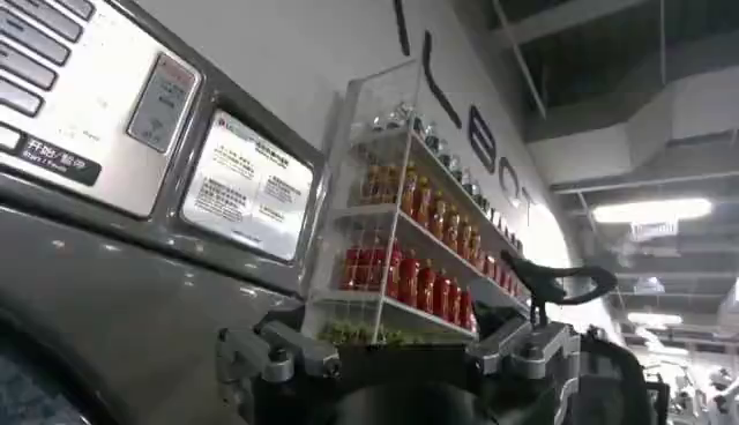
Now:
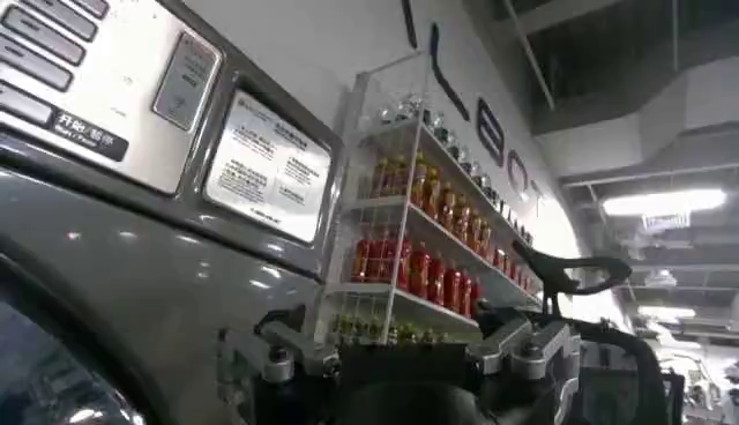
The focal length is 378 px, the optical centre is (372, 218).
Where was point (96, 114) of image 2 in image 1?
[67, 139]
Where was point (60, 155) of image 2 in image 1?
[28, 181]
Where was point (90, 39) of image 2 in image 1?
[62, 63]
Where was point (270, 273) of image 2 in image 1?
[249, 293]
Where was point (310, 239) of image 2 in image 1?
[289, 258]
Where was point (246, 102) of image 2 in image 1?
[226, 121]
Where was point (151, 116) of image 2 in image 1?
[126, 139]
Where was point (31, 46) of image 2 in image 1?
[1, 72]
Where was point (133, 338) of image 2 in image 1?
[103, 365]
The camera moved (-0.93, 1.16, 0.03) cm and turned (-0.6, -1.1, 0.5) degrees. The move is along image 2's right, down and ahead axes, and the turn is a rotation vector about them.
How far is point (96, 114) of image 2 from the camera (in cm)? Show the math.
In image 1: (67, 139)
Lens distortion: small
Without the rotation = (67, 139) rotated by (0.6, 1.1, -0.5) degrees = (77, 139)
Shift in y = 139 - 114 = 25 px
Pixels from centre = 139 - 218 = -79 px
Depth = (focal length × move down - pixels from centre × move ahead) / shift = (378 × 1.16 - (-79) × 0.03) / 25 = (438.48 - (-2.37)) / 25 = 440.85 / 25 = 17.6 cm
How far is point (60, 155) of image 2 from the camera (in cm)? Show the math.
In image 1: (28, 181)
Lens distortion: small
Without the rotation = (28, 181) rotated by (0.6, 1.1, -0.5) degrees = (40, 181)
Shift in y = 181 - 155 = 26 px
Pixels from centre = 181 - 218 = -37 px
Depth = (focal length × move down - pixels from centre × move ahead) / shift = (378 × 1.16 - (-37) × 0.03) / 26 = (438.48 - (-1.11)) / 26 = 439.59 / 26 = 16.9 cm
